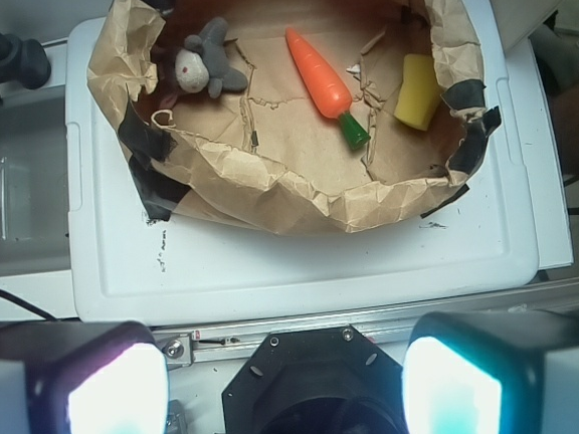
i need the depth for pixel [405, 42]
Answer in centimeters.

Depth: 30.3 cm.

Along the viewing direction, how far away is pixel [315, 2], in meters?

Close to 0.299 m.

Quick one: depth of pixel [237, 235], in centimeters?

Depth: 29.5 cm.

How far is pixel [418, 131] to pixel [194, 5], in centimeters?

It's about 22.2 cm.

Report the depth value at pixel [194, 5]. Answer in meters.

It's 0.274 m away.

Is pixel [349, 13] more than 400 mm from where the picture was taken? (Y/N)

N

